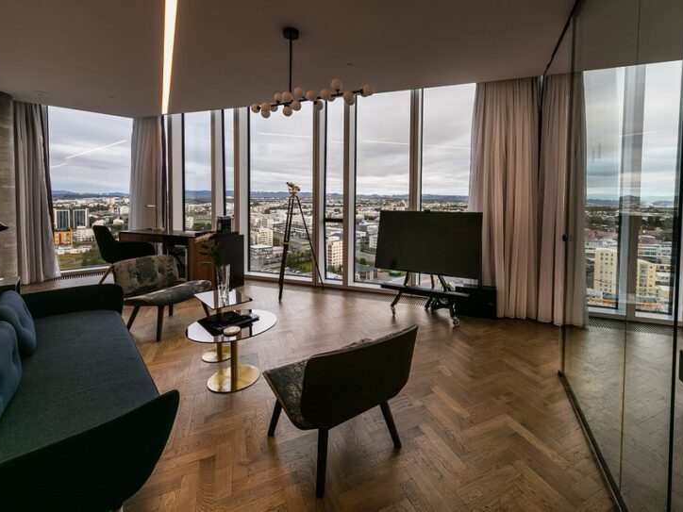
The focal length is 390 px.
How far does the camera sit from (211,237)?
557 cm

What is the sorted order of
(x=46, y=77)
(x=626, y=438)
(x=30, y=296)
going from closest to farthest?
1. (x=626, y=438)
2. (x=30, y=296)
3. (x=46, y=77)

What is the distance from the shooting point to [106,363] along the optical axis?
2.20m

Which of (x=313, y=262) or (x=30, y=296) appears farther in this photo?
(x=313, y=262)

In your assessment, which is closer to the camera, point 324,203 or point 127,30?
point 127,30

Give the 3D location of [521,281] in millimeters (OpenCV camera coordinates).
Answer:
(2029, 285, 4256)

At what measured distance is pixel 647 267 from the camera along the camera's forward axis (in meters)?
1.40

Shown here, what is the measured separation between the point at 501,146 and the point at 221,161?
14.8ft

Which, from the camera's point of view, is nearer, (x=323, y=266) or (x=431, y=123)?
(x=431, y=123)

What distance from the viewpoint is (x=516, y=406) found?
2399 millimetres

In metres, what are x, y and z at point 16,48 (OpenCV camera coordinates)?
(-3.02, -1.95, 4.01)

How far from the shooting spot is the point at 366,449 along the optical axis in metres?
2.05

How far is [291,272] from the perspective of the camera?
6.45 meters

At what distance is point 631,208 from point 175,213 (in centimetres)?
698

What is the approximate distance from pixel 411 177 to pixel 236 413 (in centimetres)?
372

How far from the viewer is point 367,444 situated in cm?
209

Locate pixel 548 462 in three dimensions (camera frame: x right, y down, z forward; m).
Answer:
(1.04, 1.03, 1.88)

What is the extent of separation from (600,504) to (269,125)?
6.14 meters

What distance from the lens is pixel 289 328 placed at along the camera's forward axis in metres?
4.03

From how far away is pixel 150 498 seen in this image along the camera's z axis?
1775mm

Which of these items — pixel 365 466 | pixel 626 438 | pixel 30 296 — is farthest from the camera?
pixel 30 296

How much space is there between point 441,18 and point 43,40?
11.5 ft

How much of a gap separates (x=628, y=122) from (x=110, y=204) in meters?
7.68
